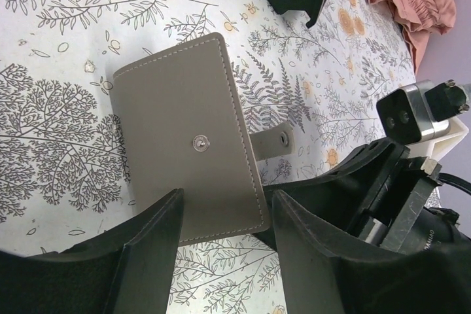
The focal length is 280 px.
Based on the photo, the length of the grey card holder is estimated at 0.10 m.
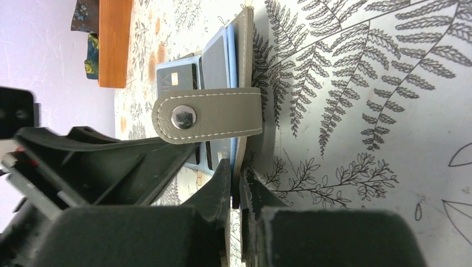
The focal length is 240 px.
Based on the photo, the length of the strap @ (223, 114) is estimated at 0.05 m.
